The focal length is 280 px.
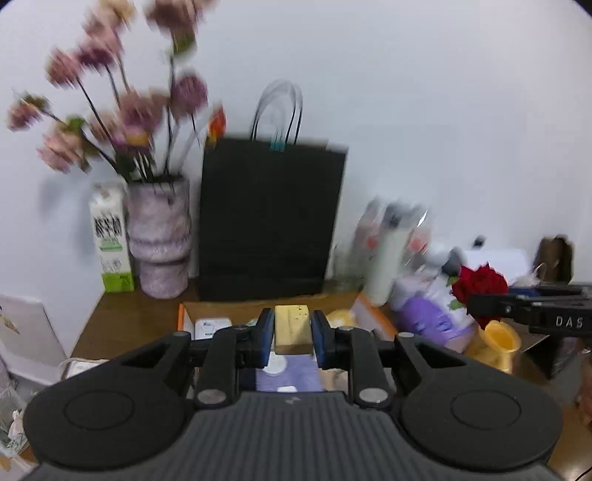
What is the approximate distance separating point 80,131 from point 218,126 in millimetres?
232

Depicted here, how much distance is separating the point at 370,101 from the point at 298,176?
25.5cm

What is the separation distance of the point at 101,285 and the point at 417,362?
756 mm

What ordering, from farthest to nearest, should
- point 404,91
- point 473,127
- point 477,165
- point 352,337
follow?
point 477,165 > point 473,127 > point 404,91 > point 352,337

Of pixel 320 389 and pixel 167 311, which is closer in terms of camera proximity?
pixel 320 389

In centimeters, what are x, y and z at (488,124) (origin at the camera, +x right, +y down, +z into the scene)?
(55.1, -34.9, 58.0)

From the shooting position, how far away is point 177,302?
0.516m

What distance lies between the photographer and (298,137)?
0.538 m

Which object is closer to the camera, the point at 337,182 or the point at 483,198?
the point at 337,182

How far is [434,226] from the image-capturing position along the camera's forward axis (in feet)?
2.278

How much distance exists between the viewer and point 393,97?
52.5cm

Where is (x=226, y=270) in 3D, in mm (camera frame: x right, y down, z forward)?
(-127, 43, 516)

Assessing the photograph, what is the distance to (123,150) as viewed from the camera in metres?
0.314

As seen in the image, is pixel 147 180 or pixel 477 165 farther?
pixel 477 165

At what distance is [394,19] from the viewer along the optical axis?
43.6cm

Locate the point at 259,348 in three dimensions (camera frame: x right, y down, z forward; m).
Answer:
(-0.013, 0.037, 0.096)

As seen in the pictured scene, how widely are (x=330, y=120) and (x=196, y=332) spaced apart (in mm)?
477

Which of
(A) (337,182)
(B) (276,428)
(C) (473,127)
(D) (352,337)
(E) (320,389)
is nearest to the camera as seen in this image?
(B) (276,428)

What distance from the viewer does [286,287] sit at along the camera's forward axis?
0.555 metres

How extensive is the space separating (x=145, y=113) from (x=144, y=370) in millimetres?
343

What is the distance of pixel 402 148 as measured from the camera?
0.582 m

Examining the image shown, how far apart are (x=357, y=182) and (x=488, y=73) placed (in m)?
0.533

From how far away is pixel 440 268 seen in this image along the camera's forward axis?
2.331ft
